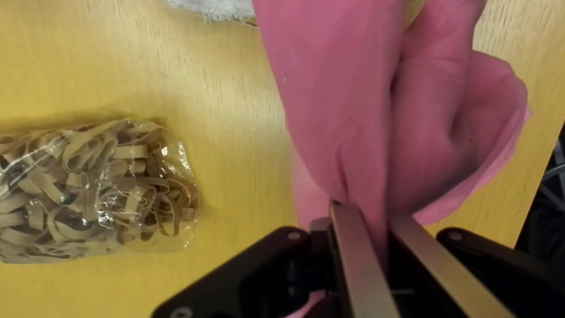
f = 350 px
The camera is separated from the spot at pixel [95, 263] by 522mm.
The segment joining the spot at pixel [95, 263] and the spot at pixel [507, 43] has a length of 581mm.
The segment joining the spot at pixel [166, 124] and the spot at pixel [407, 292] has a length of 349mm.
The offset in depth of the spot at pixel [507, 43] relative to the spot at pixel [300, 306] is 176mm.
From the viewpoint of this photo, the spot at pixel [108, 100] is 396mm away.
The estimated depth of the spot at pixel [233, 90] from the camera is 362mm.
The depth of the spot at pixel [407, 292] is 98mm.
In camera coordinates, the spot at pixel [166, 124] has a depth of 395mm.
